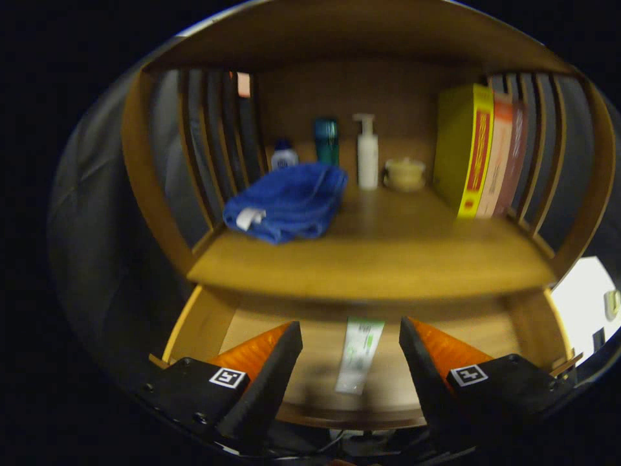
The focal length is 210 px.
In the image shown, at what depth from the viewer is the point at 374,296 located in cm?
20.2

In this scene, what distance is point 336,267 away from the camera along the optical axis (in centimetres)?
24.8

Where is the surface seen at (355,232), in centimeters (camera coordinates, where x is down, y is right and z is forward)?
(-0.1, 6.6, 30.8)

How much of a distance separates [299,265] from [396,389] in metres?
0.23

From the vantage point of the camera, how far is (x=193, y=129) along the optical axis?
314 millimetres

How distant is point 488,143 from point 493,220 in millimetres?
164

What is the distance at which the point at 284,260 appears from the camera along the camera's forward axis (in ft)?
0.89

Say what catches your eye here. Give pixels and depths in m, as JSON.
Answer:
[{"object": "drawer", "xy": [198, 323], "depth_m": 0.251}, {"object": "white pump bottle", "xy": [367, 155], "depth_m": 0.414}, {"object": "small cream jar", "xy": [404, 173], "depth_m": 0.394}, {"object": "dark teal container", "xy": [326, 139], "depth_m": 0.420}, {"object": "blue cap", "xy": [284, 155], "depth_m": 0.455}, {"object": "folded blue towel", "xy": [288, 200], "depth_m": 0.295}]

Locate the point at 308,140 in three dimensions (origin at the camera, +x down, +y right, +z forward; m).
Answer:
(-0.257, -0.015, 0.471)

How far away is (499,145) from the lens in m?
0.22

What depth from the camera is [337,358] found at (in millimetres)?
251

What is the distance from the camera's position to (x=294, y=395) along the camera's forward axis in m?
0.22

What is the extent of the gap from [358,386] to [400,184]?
0.43m

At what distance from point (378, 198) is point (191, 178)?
36.2 centimetres

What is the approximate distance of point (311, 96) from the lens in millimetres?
403

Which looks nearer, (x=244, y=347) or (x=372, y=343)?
(x=244, y=347)

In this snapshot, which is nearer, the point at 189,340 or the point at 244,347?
the point at 244,347

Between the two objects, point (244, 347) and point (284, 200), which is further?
point (284, 200)
